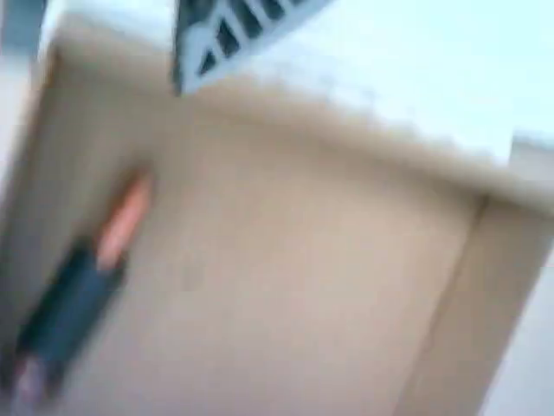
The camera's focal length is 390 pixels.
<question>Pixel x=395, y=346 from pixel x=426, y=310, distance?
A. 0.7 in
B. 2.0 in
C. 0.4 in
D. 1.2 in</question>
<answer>D. 1.2 in</answer>
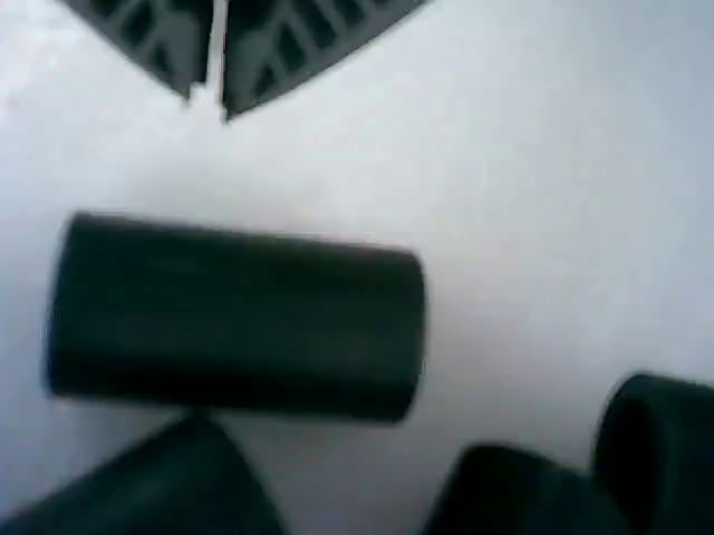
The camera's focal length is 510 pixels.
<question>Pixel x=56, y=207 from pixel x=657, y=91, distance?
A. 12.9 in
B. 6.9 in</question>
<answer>B. 6.9 in</answer>
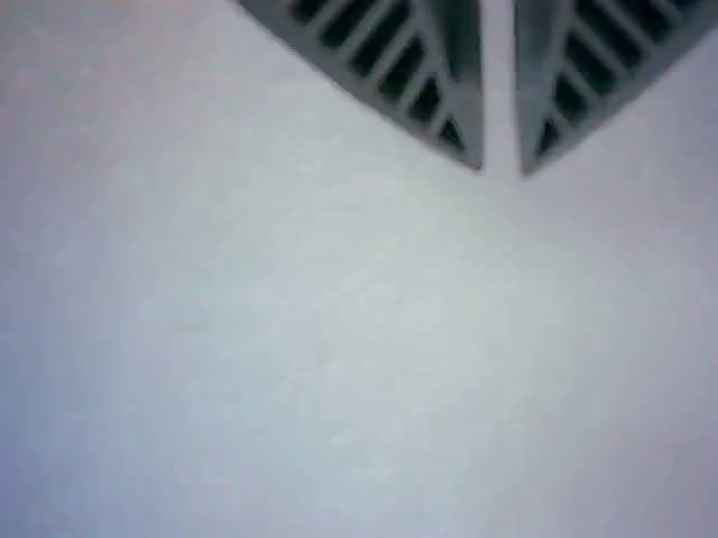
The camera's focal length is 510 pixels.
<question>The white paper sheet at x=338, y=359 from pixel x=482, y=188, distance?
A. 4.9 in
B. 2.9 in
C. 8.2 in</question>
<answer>B. 2.9 in</answer>
